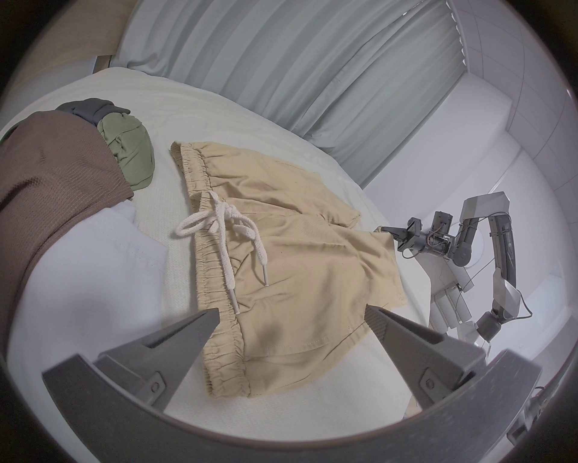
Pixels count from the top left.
please estimate depth for the surface at (422,201)
Report lengths in inches.
Answer:
63.6 inches
Which lies at a shorter distance from the camera: the surface at (247,322) or the surface at (243,260)?
Answer:
the surface at (247,322)
Let me check the distance from the surface at (305,307) to the surface at (318,102). Report lengths in inches.
Answer:
54.4 inches
Figure out whether the surface at (339,123) or the surface at (396,204) is nearer the camera.
Answer:
the surface at (339,123)
